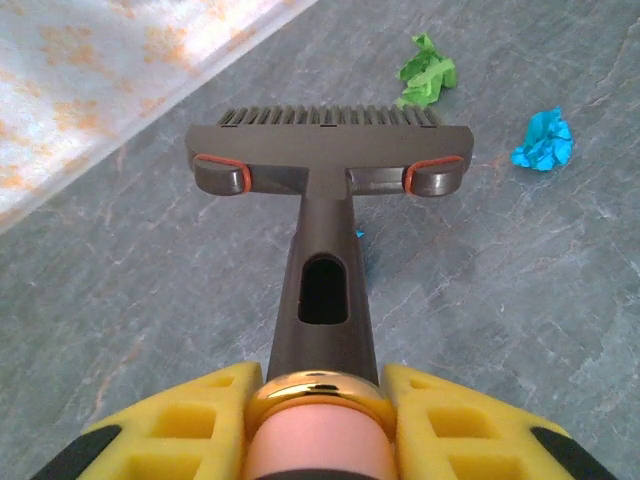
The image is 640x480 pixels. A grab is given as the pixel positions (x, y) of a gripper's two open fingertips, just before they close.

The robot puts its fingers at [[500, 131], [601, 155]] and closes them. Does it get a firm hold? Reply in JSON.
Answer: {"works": true}

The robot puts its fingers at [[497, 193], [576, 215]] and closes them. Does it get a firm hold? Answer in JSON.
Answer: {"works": false, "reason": "misses"}

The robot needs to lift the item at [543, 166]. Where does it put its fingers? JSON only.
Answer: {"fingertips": [[510, 133], [589, 151]]}

